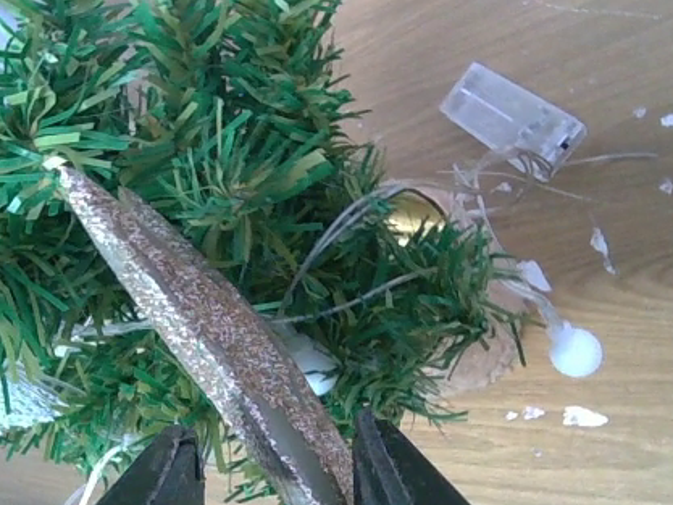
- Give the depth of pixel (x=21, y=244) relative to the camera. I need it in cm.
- 14.3 centimeters.
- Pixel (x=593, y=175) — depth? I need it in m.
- 0.313 meters.
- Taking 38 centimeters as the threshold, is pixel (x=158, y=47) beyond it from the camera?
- Nope.
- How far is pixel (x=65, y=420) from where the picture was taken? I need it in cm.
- 16.5 centimeters.
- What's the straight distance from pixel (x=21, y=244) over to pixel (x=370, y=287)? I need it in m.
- 0.086 meters.
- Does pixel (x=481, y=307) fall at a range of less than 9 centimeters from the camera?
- Nope.
